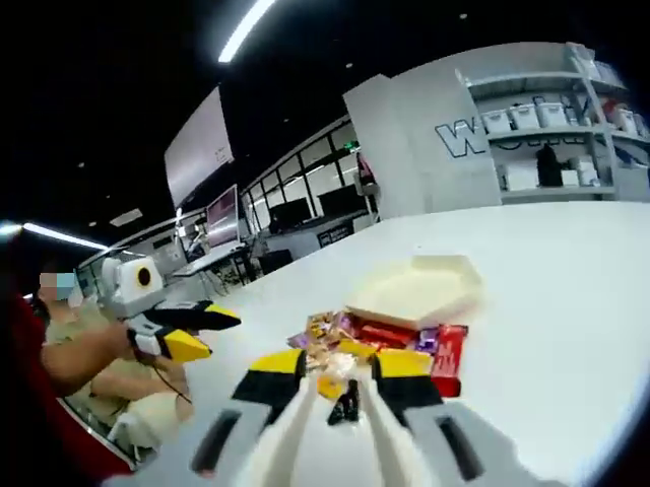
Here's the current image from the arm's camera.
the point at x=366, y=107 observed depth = 232.8 cm
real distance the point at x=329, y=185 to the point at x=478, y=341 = 406.0 cm
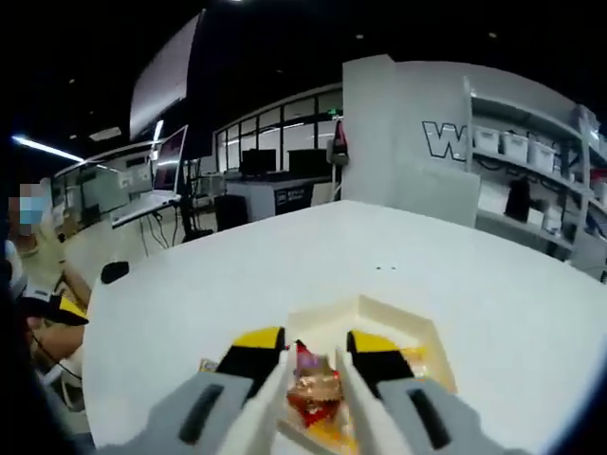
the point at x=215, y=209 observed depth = 244.7 cm
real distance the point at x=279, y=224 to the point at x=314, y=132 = 330.1 cm
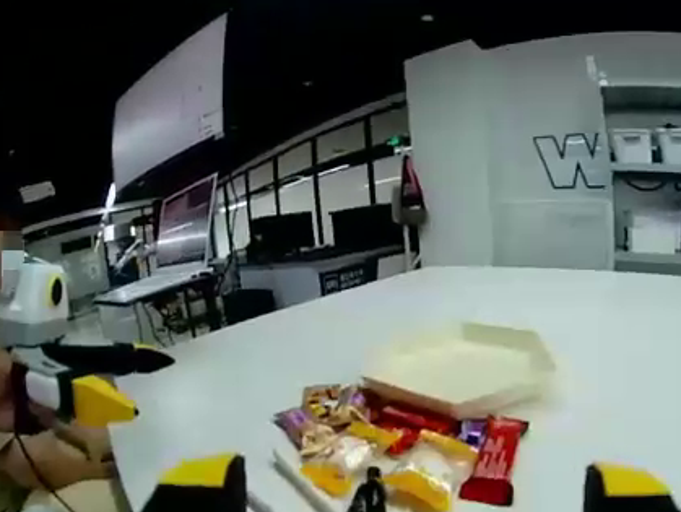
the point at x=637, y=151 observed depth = 141.0 cm
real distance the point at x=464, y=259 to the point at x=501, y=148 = 99.3 cm
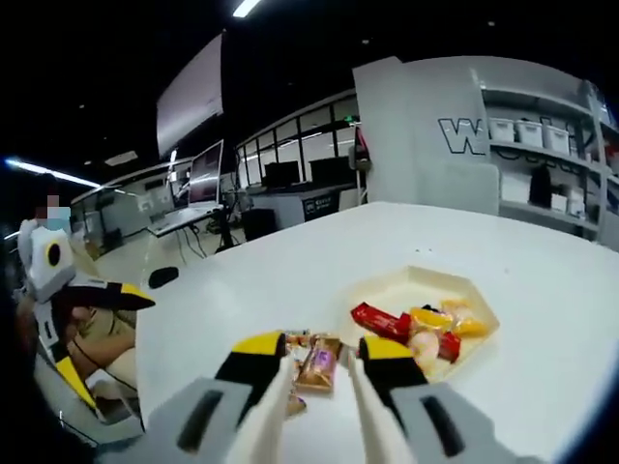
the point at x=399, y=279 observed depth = 31.8 cm
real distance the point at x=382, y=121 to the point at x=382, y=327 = 264.5 cm
